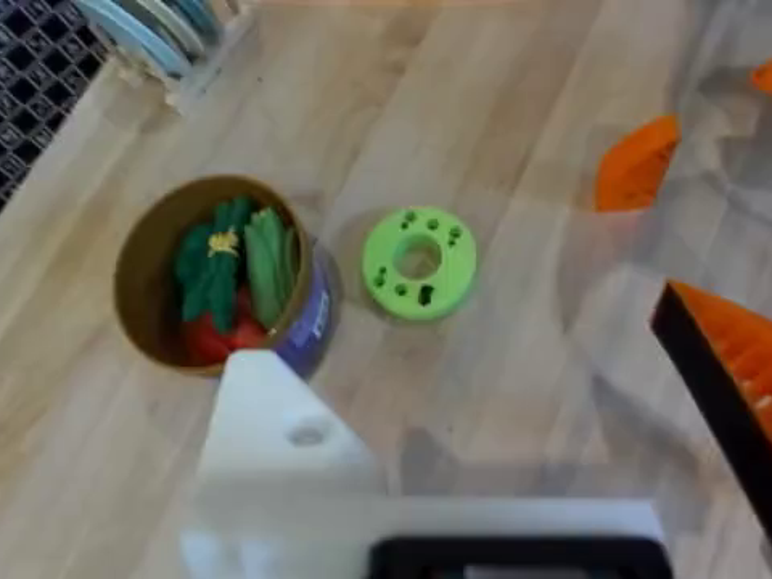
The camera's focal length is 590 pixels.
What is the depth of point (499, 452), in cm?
40.2
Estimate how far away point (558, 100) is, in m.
0.516
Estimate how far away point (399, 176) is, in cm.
51.5
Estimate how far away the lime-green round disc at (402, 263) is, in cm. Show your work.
Physical size ≈ 8.8 cm
Edges: (362, 263), (475, 263)
Size in pixels = 475 − 362 = 113 px
Distance = focal length × physical size ÷ size in pixels = 590 × 8.8 ÷ 113 = 45.9 cm
